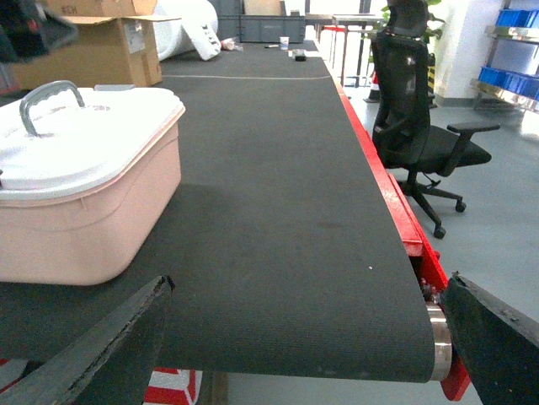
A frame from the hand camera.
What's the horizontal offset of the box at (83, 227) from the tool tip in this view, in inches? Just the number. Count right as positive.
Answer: -8.0
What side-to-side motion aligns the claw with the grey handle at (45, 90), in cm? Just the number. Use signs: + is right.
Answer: -28.4
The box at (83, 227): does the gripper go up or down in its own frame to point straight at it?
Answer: down
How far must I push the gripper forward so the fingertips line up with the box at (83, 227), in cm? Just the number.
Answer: 20.3
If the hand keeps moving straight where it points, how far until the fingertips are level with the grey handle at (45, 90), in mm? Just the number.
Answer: 333
